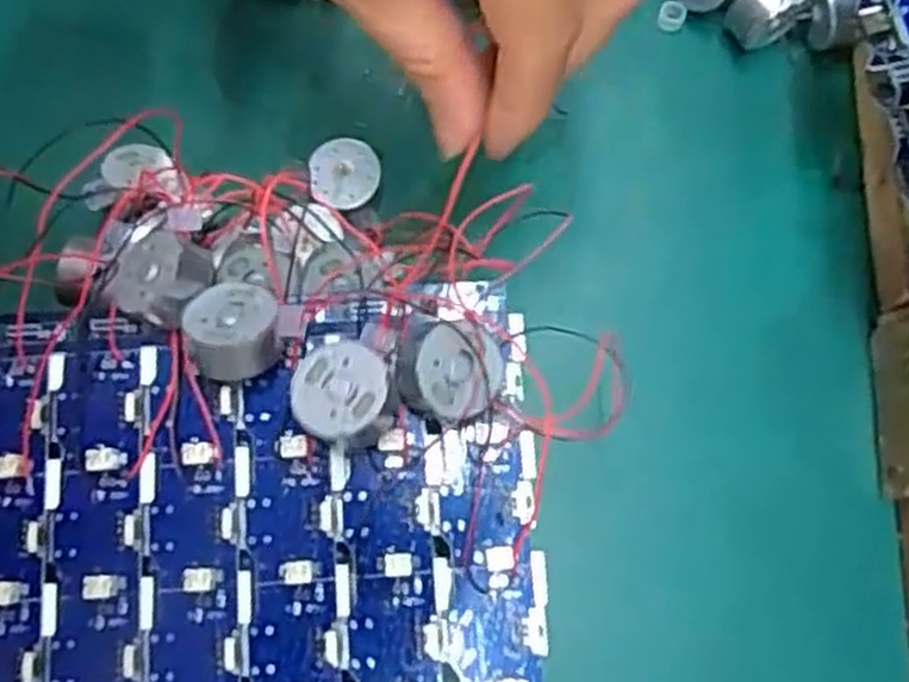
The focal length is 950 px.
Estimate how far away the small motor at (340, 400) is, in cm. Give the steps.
Edge pixels: (341, 337), (341, 449)
True size ≈ 2.7 cm
Size in the image = 449 - 337 = 112 px
Depth = focal length × true size / size in the image = 950 × 2.7 / 112 = 22.9 cm
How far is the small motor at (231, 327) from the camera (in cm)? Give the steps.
Edge pixels: (232, 281), (232, 386)
True size ≈ 2.6 cm
Size in the image = 386 - 281 = 105 px
Depth = focal length × true size / size in the image = 950 × 2.6 / 105 = 23.5 cm
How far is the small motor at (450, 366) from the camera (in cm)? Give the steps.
Edge pixels: (442, 316), (442, 431)
True size ≈ 2.8 cm
Size in the image = 431 - 316 = 115 px
Depth = focal length × true size / size in the image = 950 × 2.8 / 115 = 23.1 cm
